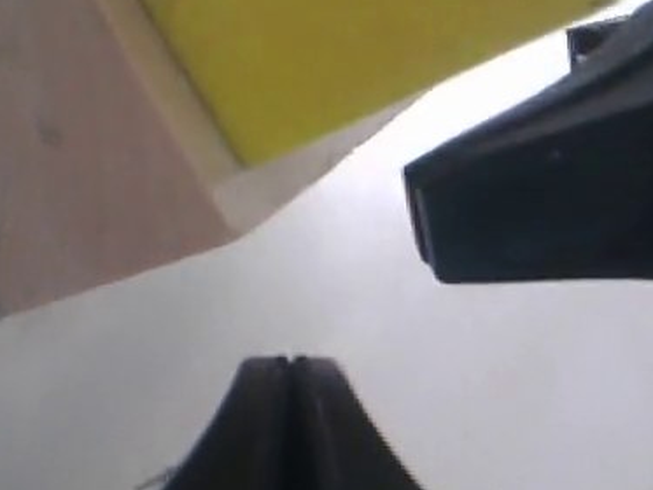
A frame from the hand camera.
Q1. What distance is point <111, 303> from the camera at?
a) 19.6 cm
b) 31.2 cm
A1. a

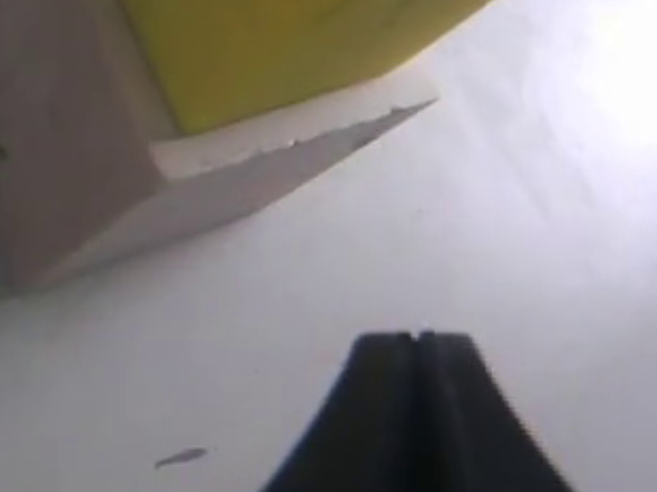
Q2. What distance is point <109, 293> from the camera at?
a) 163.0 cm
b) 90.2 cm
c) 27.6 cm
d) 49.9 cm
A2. c

